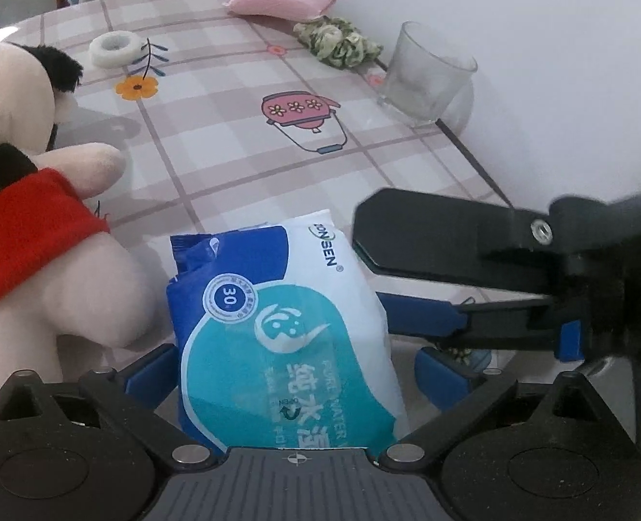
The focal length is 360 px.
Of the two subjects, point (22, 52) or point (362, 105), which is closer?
point (22, 52)

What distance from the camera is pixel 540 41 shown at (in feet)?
0.741

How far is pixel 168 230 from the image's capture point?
0.605 feet

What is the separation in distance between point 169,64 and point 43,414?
0.924ft

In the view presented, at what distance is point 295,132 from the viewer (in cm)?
25.4

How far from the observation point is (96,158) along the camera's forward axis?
0.124m

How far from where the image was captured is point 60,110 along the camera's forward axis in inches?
5.85

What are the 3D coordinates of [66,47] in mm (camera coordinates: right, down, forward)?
(-226, -195, 226)

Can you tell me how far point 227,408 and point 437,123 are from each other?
324mm

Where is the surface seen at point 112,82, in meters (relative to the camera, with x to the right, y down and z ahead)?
(-0.158, -0.138, 0.223)

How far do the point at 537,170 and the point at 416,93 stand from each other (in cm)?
12.9

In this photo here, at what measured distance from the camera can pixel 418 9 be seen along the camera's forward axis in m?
0.302

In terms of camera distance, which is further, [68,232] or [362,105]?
[362,105]

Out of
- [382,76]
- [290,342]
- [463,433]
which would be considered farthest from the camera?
[382,76]

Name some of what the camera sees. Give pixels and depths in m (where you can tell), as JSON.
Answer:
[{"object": "green patterned scrunchie", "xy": [338, 42], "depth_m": 0.297}, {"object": "checked tablecloth", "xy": [225, 139], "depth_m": 0.229}, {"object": "clear glass", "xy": [425, 76]}]

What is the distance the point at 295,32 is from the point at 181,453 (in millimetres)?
364

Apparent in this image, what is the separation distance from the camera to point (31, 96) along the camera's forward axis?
0.366 feet

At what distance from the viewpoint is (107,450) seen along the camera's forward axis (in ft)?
0.179
